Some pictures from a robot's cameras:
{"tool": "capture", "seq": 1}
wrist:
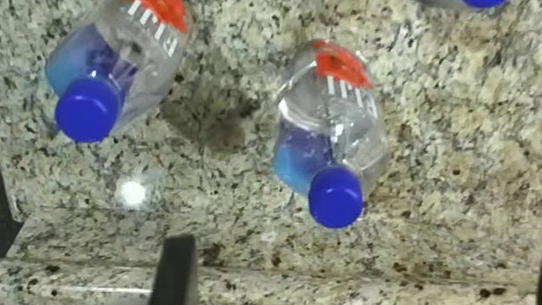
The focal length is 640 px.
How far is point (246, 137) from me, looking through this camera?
Approximately 21.2 in.
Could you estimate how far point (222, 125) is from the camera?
Approximately 21.0 in.
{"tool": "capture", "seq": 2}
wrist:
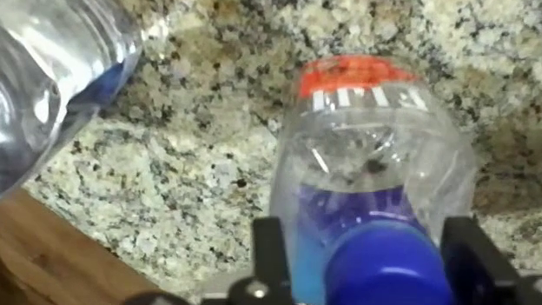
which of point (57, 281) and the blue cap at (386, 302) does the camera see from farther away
Point (57, 281).
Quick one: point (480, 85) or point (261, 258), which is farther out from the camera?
Point (480, 85).
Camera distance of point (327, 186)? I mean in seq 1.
Approximately 13.9 in.
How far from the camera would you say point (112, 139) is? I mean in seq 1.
Approximately 21.4 in.
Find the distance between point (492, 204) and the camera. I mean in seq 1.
Approximately 22.2 in.
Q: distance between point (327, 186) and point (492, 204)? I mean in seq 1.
Approximately 10.5 in.
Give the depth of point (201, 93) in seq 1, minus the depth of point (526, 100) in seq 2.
8.2 in.
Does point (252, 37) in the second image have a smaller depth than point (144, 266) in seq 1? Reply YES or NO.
YES.
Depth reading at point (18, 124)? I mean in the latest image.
Approximately 7.0 in.
